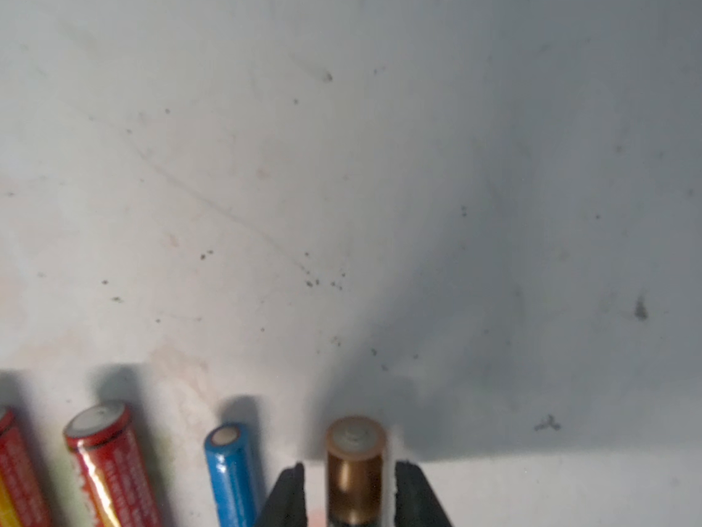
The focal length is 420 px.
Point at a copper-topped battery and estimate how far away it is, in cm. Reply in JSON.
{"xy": [356, 439], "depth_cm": 9.4}
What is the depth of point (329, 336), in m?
0.097
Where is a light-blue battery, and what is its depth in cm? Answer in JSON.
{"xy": [225, 447], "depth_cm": 9.6}
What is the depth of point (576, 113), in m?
0.083
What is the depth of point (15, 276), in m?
0.096
